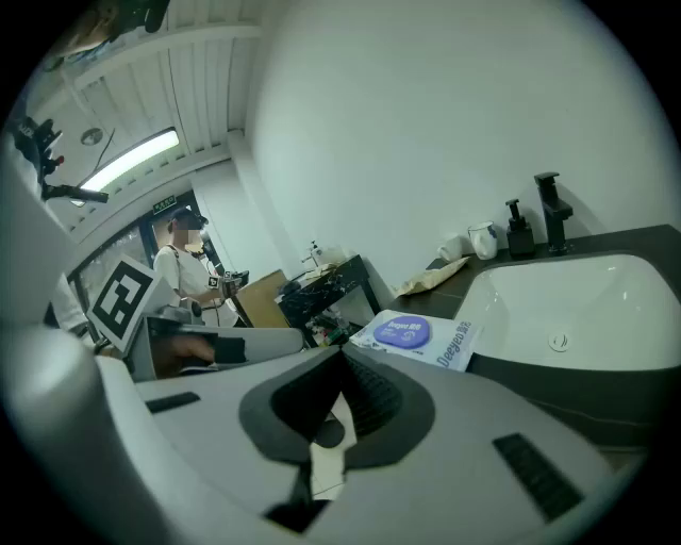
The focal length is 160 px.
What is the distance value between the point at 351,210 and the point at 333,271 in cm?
33.7

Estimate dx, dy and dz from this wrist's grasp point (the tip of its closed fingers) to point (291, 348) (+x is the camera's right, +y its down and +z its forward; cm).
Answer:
(-3.7, 1.7, 2.5)

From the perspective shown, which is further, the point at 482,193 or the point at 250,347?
the point at 482,193

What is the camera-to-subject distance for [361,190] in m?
0.698

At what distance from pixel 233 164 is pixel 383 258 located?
2489 millimetres

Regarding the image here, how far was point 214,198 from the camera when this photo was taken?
5.637 ft

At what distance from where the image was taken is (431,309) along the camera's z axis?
0.323 m

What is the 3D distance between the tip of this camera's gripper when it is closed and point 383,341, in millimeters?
191

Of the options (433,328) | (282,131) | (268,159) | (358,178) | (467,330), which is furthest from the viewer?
(268,159)

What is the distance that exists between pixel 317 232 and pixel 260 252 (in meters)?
1.124

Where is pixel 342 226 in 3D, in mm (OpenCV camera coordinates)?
(9, -260, 930)

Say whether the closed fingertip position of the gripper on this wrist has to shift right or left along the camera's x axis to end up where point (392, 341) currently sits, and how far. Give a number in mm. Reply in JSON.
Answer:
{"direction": "right", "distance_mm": 93}

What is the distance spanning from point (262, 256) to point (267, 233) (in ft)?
1.164

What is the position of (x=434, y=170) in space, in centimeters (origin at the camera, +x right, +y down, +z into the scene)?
(30.1, -31.8, 42.4)

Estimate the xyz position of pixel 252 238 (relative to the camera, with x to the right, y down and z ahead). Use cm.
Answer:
(-112.5, -39.9, 189.2)

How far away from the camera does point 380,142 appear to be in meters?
0.507

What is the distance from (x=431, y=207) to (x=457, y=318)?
0.398m

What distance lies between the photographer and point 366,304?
1046mm

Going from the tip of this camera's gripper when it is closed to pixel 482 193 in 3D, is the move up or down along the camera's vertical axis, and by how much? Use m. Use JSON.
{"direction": "up", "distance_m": 0.273}

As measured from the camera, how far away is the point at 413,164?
1.528 feet

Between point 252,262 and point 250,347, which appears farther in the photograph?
point 252,262

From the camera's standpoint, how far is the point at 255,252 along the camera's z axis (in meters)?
1.913

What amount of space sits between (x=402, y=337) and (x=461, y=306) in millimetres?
159

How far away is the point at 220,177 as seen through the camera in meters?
1.743

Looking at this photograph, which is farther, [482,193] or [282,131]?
[282,131]

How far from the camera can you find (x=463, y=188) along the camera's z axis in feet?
1.258

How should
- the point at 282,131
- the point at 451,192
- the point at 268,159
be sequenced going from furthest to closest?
the point at 268,159 > the point at 282,131 > the point at 451,192
